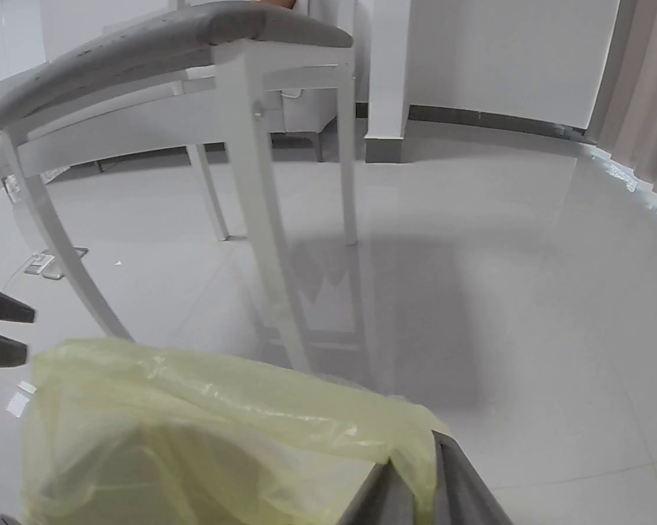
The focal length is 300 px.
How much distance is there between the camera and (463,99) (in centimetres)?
147.6

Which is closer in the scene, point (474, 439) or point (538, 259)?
point (474, 439)

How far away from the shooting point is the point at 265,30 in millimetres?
182

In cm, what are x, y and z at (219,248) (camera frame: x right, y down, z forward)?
(-27.1, -3.5, 76.9)

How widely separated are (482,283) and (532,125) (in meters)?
1.485

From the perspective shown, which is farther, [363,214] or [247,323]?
[363,214]

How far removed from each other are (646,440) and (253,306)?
2.354ft

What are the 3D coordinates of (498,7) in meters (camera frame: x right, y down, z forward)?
(0.762, -1.351, 1.134)

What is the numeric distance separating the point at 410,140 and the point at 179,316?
119.6 cm

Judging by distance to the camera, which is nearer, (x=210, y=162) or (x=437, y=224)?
(x=437, y=224)

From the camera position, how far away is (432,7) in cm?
124.6

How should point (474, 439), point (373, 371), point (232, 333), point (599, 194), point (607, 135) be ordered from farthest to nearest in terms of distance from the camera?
point (607, 135), point (599, 194), point (232, 333), point (373, 371), point (474, 439)

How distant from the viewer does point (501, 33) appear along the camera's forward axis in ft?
3.949

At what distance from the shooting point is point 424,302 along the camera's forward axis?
0.544m

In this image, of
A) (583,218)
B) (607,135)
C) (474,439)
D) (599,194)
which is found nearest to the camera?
(474,439)

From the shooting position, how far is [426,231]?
72.6 cm

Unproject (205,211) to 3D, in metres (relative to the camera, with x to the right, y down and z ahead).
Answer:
(-0.380, -0.153, 0.939)

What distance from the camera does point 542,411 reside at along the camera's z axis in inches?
13.11

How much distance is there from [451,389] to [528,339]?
177mm

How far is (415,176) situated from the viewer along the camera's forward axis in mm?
998

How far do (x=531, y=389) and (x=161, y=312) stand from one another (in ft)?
2.302

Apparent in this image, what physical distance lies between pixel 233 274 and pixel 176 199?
543 mm

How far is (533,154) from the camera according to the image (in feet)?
3.829
